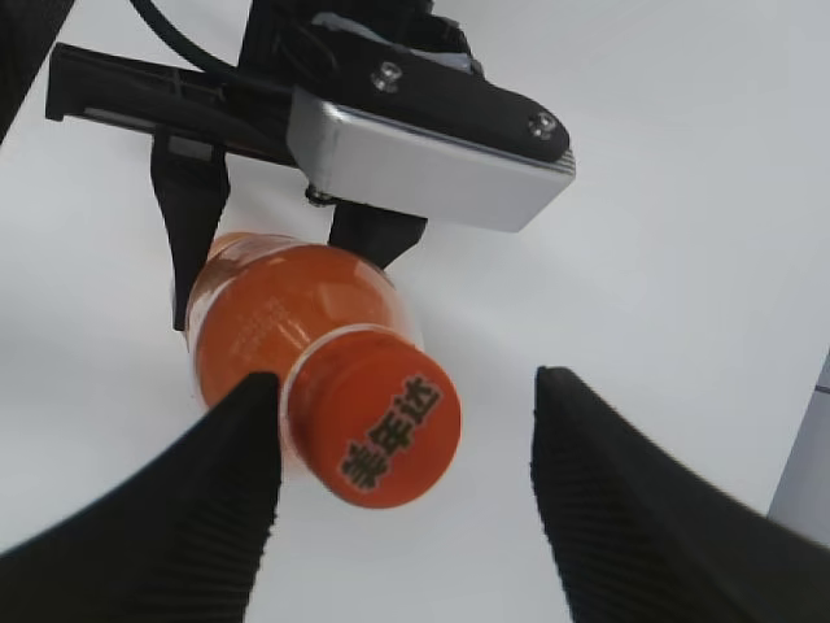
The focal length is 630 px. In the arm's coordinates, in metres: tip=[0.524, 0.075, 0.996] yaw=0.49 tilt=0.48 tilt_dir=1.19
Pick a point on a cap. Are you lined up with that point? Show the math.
Cap: pixel (379, 415)
Where the gripper would land: (412, 420)
Gap right in the picture ≈ -0.010 m
Gap up in the picture ≈ 0.004 m
Picture right, in the arm's axes = (cos(yaw), sin(yaw)) = (cos(0.49), sin(0.49)) = (0.882, 0.471)
Picture up, in the arm's axes = (-sin(yaw), cos(yaw)) = (-0.471, 0.882)
Move = gap right × picture right + gap up × picture up = -0.010 × (0.882, 0.471) + 0.004 × (-0.471, 0.882) = (-0.011, -0.001) m
Target = tip + move = (0.524, 0.075) + (-0.011, -0.001) = (0.513, 0.074) m
Length of the move = √((-0.011)² + (-0.001)²) = 0.011 m
Lined up (within 0.02 m)? 0.011 < 0.02, so yes
